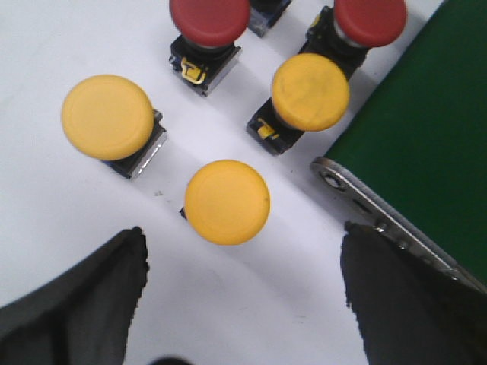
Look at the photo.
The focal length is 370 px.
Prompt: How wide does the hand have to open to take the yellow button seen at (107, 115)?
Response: Approx. 0.037 metres

